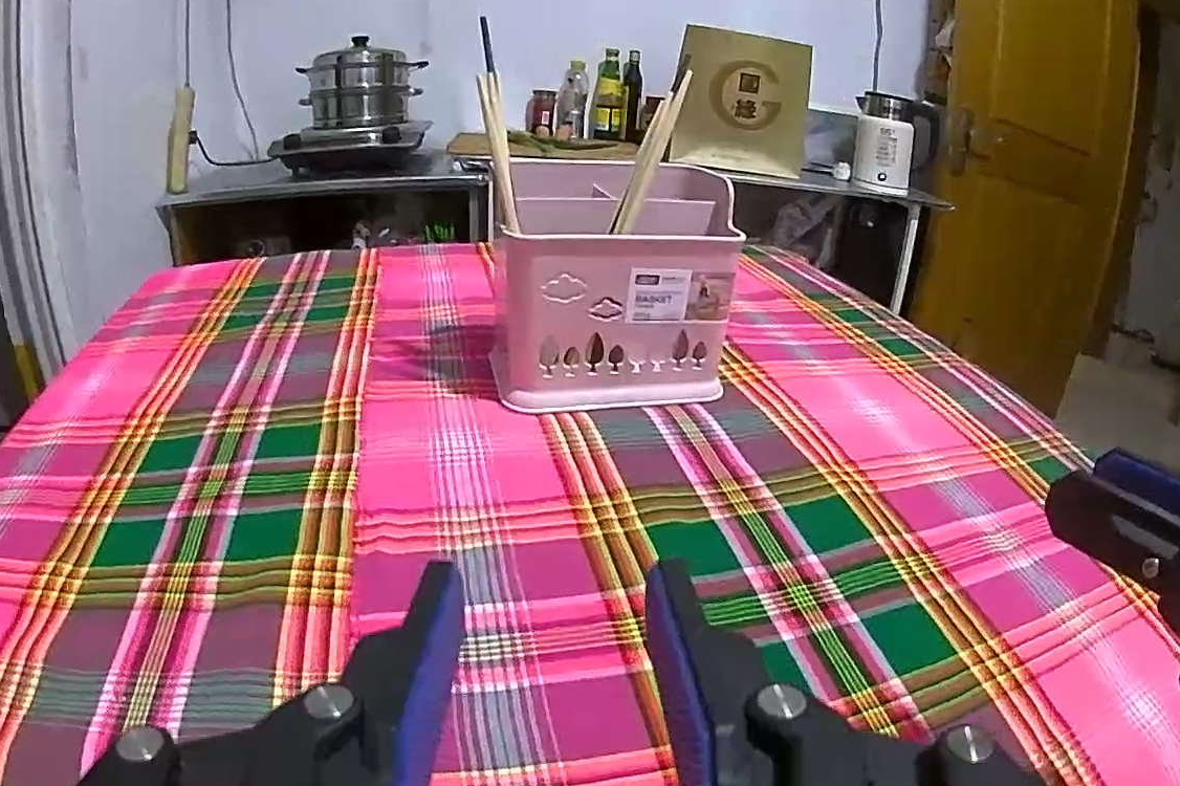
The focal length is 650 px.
To reach the plaid cloth at 231,494 from the image centre, should the gripper move towards or away from the image's right edge?
A) away from
B) towards
A
In a left-to-right mirrored copy of this picture, which half holds the part of the plaid cloth at 231,494: right or left?
A) left
B) right
B
